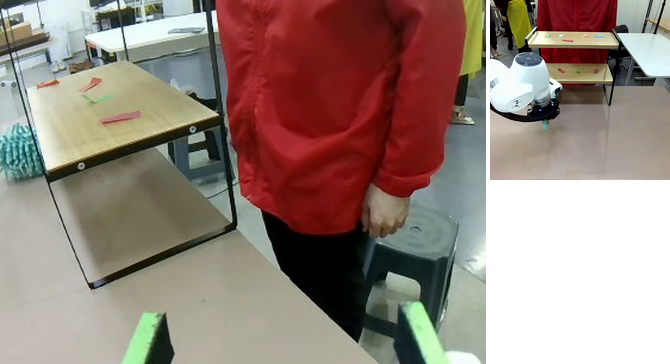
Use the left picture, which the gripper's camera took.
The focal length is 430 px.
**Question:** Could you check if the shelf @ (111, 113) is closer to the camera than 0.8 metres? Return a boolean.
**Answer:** True

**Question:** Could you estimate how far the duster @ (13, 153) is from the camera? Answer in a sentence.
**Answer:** Seen from the camera, the duster @ (13, 153) lies at a depth of 0.721 metres.

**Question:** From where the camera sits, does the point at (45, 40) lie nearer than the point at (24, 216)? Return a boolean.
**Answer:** False

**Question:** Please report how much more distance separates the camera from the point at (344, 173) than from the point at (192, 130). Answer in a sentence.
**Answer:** Behind the point at (192, 130), at a greater camera distance, sits the point at (344, 173), by 0.158 metres.

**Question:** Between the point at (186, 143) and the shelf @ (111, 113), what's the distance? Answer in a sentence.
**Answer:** Taking depth into account, the point at (186, 143) and the shelf @ (111, 113) are 1.757 metres apart.

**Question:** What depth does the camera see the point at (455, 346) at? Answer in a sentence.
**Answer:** Relative to the camera, the point at (455, 346) sits at a depth of 1.296 metres.

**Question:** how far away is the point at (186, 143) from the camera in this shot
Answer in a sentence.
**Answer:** The camera is separated from the point at (186, 143) by 2.281 metres.

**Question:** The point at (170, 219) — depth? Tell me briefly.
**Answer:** The camera depth at the point at (170, 219) is 0.606 metres.

